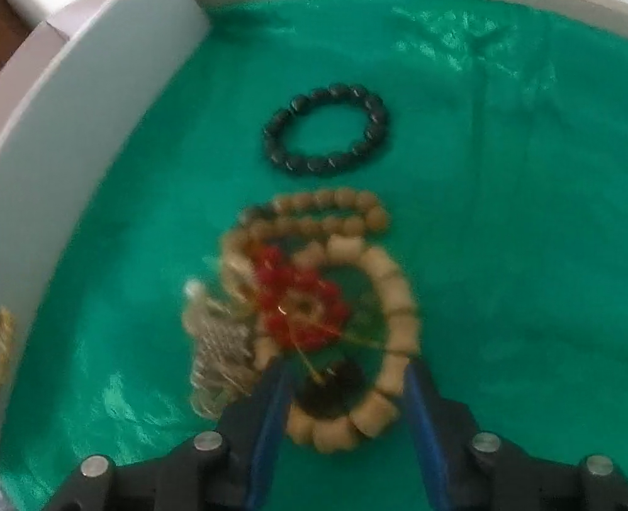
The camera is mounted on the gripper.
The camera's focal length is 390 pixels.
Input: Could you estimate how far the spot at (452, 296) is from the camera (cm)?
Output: I'd say 15.7 cm.
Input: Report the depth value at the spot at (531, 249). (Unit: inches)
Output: Looks like 6.0 in.
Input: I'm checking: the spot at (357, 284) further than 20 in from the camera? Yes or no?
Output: No
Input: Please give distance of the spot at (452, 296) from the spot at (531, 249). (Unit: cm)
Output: 4.3 cm
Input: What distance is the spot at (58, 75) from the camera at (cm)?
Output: It's 21.9 cm away.
